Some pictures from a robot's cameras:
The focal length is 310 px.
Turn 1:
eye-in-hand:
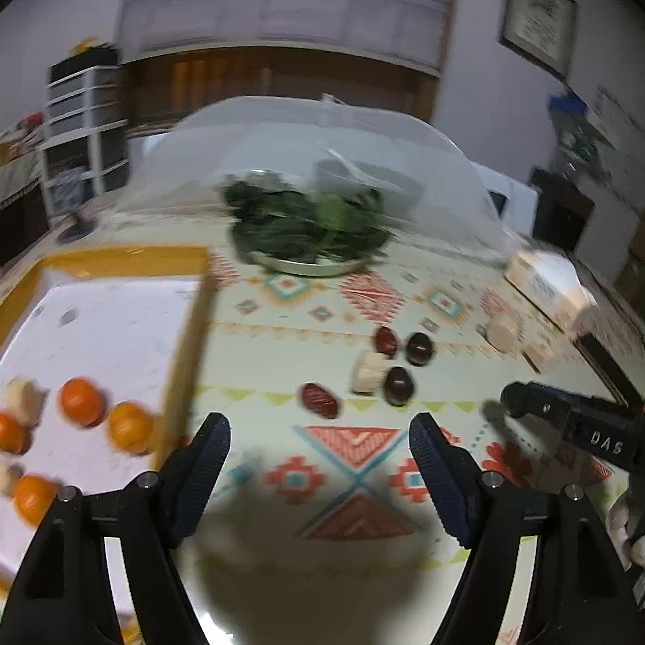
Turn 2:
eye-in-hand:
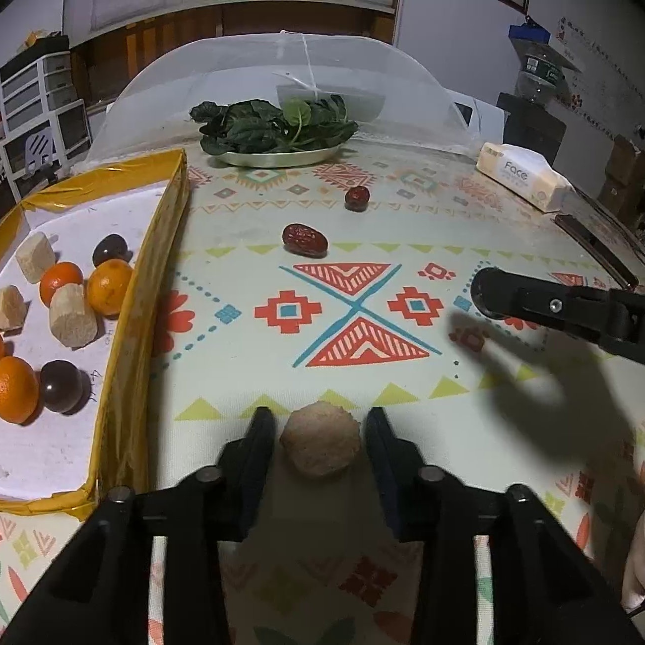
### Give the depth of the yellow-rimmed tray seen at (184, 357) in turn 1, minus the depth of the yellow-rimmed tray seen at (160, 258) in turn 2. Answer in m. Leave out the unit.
0.028

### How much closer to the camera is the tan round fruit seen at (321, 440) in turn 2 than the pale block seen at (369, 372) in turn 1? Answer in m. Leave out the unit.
0.108

